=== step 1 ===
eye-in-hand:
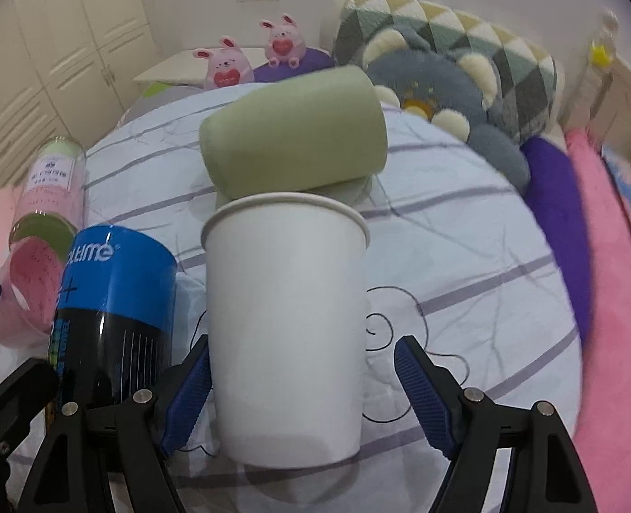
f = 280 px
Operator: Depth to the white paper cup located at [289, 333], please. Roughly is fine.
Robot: 8 cm.
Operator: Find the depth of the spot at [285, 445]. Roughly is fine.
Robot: 7 cm.
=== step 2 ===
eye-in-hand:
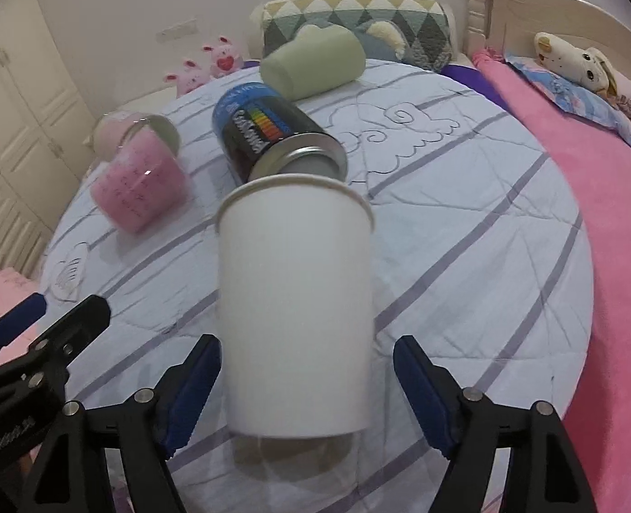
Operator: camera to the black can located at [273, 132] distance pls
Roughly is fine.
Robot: 14 cm.
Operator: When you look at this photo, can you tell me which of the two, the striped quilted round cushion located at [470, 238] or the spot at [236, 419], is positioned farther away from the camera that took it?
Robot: The striped quilted round cushion located at [470, 238].
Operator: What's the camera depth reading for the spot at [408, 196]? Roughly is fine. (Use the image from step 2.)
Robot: 18 cm.
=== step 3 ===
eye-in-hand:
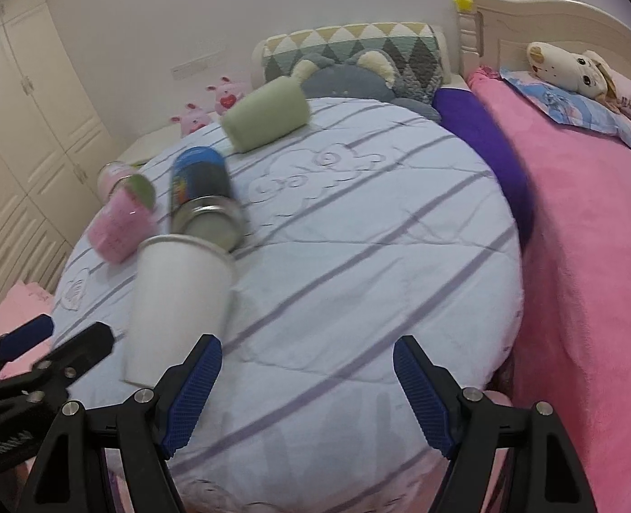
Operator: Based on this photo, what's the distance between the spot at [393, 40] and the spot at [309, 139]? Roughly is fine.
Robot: 79 cm.
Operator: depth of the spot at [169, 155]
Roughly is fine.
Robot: 41 cm.
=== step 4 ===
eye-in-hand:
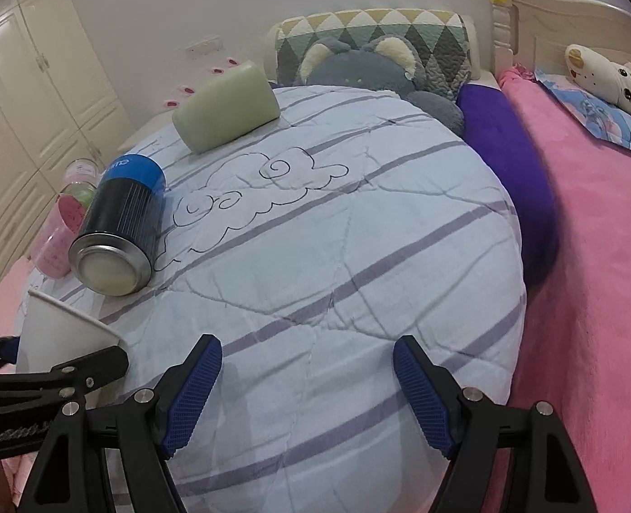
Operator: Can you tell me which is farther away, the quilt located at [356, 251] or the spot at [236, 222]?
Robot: The spot at [236, 222].
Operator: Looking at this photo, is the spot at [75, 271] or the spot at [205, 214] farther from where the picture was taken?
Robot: The spot at [205, 214].
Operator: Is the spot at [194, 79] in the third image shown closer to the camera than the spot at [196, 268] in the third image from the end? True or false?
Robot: False.
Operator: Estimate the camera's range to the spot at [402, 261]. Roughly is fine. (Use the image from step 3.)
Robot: 18 cm.
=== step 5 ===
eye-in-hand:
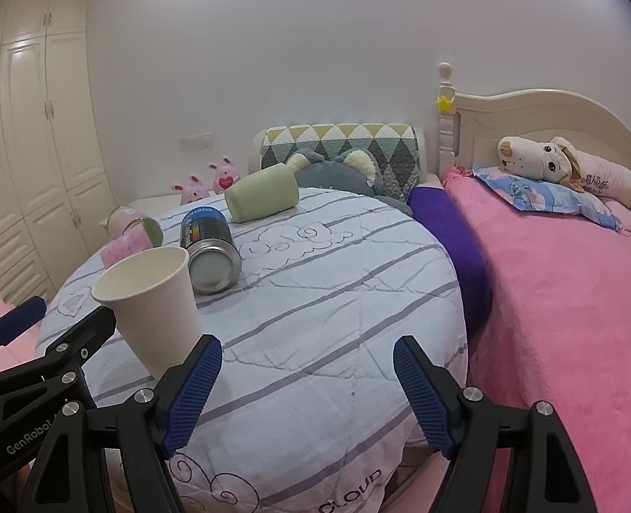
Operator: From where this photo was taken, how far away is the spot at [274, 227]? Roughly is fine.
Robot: 39 cm.
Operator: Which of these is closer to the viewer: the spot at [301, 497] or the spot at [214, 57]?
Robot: The spot at [301, 497].
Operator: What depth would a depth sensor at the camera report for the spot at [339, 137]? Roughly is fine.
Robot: 108 cm.
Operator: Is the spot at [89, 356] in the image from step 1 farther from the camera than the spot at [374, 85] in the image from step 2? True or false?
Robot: False.
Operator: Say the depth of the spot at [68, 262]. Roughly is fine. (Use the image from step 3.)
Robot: 29 cm.
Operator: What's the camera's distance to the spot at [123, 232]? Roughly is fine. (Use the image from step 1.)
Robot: 11 cm.
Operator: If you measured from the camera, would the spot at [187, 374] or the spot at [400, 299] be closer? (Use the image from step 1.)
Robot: The spot at [187, 374].
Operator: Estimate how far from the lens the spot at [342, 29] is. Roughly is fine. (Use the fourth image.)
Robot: 69 cm.
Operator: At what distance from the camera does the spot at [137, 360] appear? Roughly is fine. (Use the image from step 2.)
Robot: 13 cm.
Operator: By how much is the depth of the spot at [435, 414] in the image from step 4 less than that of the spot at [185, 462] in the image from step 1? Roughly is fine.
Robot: 3 cm.
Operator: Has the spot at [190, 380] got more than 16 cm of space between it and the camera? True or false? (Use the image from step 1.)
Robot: False.
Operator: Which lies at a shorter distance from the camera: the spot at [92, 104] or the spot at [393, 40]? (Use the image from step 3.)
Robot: The spot at [393, 40].
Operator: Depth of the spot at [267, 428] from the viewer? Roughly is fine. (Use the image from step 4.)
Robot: 10 cm.
